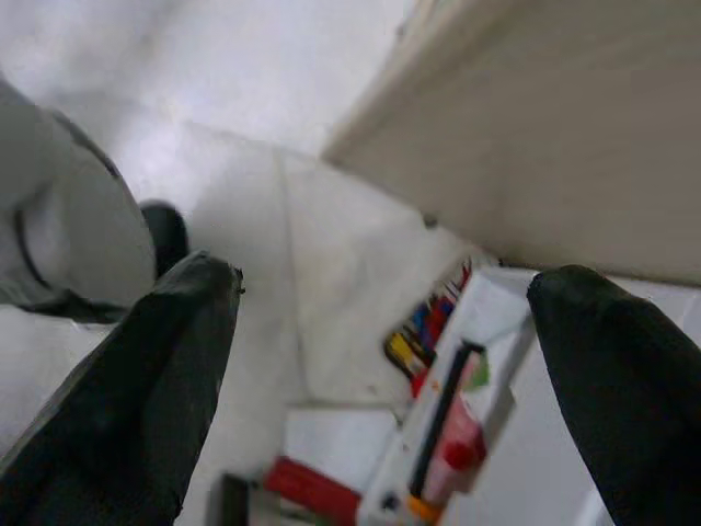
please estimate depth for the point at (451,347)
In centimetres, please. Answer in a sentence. In this image, the depth of the point at (451,347) is roughly 55cm.
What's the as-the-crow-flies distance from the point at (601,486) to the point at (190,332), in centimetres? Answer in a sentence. The straight-line distance between the point at (601,486) and the point at (190,332) is 7cm.
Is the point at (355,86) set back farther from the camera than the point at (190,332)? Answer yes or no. Yes
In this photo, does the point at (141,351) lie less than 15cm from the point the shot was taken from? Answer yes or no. Yes
